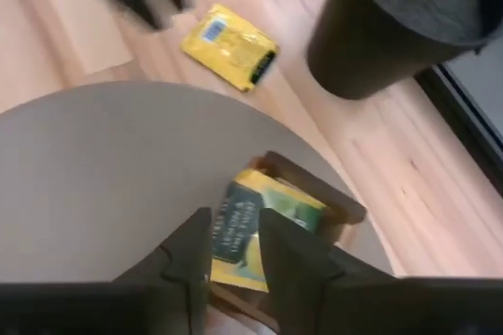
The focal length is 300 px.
<question>Would a 0.18m slot accommodate the yellow packet near (229, 43) widthwise?</question>
<answer>yes</answer>
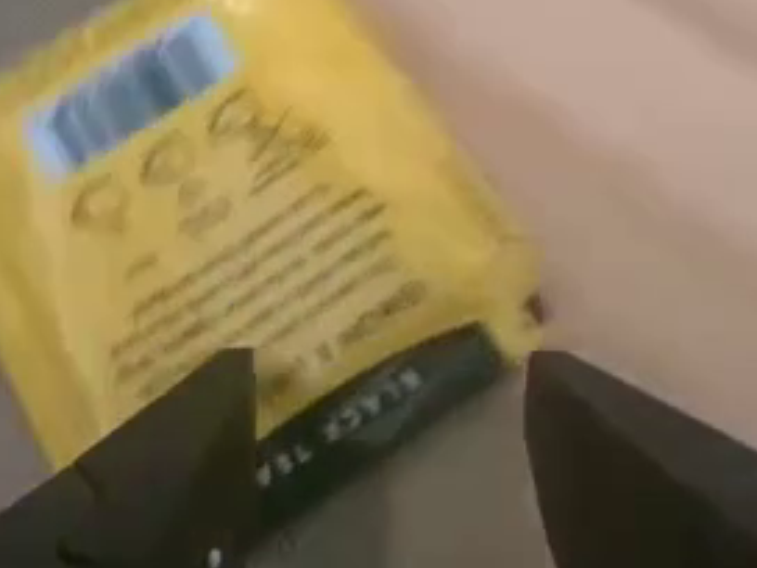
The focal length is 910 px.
<question>Would a 0.035m slot accommodate the yellow tea packet near (226, 229) widthwise?</question>
<answer>no</answer>
